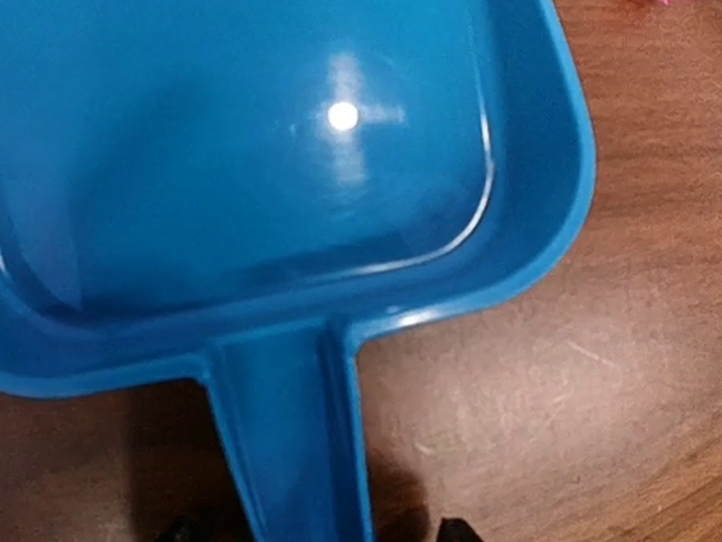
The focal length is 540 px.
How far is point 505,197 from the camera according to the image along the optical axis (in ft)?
0.329

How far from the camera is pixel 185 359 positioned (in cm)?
6.8

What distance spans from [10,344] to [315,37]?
7.7cm

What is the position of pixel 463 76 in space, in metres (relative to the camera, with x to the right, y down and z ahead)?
(0.021, -0.038, 0.101)

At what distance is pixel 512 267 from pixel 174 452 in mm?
68

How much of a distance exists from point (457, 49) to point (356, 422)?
0.074 meters

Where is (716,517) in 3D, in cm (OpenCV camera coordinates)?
(10.1, 6.8, 12.0)

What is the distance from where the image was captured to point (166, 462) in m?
0.093

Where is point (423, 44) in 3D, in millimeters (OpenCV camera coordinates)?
(13, -44, 100)

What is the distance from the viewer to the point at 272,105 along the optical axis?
0.310 ft

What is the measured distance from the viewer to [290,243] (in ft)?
0.311

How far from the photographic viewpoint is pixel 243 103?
0.093 m

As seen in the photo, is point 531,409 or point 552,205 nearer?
point 552,205

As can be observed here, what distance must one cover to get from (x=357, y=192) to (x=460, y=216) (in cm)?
2.0

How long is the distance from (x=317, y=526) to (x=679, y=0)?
150 millimetres

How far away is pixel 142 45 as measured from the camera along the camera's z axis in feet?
0.293

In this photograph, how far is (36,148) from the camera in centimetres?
8.6

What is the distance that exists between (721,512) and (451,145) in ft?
0.413

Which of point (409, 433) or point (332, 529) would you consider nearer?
point (332, 529)

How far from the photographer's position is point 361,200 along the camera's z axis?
9.7 cm
